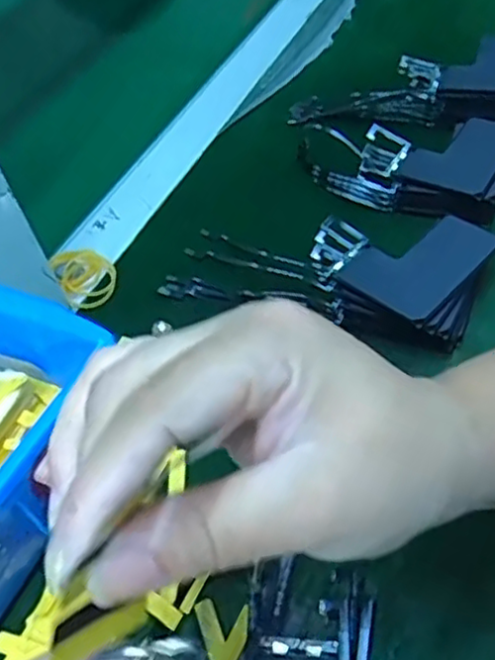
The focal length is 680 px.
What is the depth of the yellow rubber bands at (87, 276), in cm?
40.9
